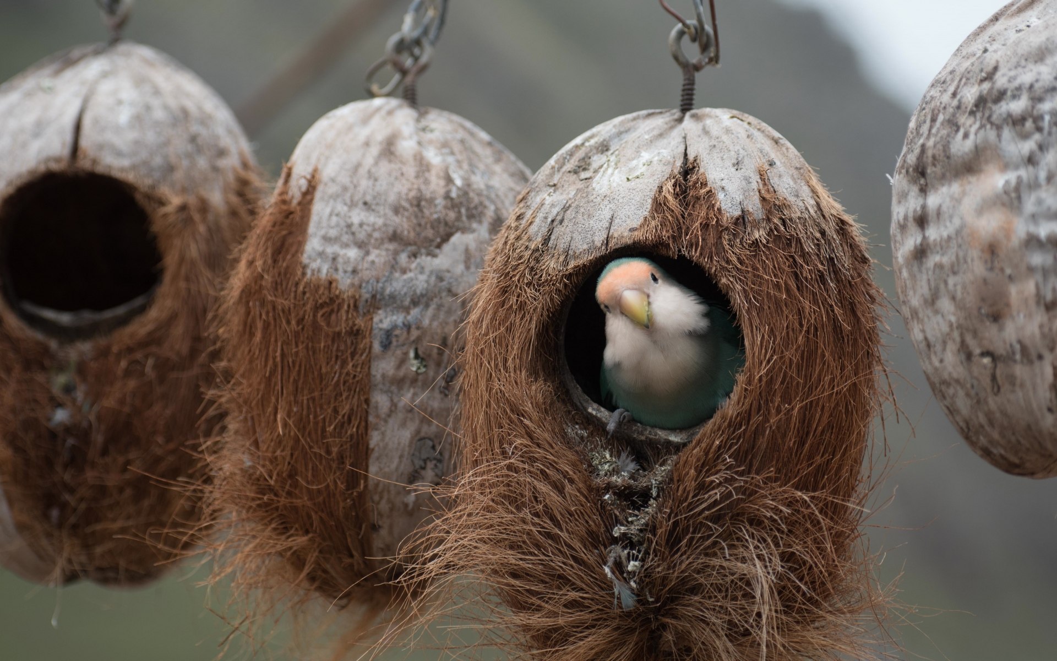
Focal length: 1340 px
How wide is the circular entrance hole at pixel (594, 343), so I know how far to open the claw? Tell me briefly. -> Roughly 8.9 centimeters.
How wide is the hanging coconut birdhouse at pixel (652, 466), so I know how far to open the claw? Tell me briefly. -> Roughly 17.5 centimeters.
How wide is the lovebird at pixel (663, 348), so I know how far to open the claw? Tell me briefly. -> Roughly 6.3 centimeters.
The lovebird at pixel (663, 348) or the circular entrance hole at pixel (594, 343), farther from camera? Tell me briefly. -> The circular entrance hole is farther.
What's the straight distance from the circular entrance hole at pixel (594, 343) over to the hanging coconut birdhouse at pixel (652, 466)? Tell me briefly. -> Looks like 11.7 centimeters.
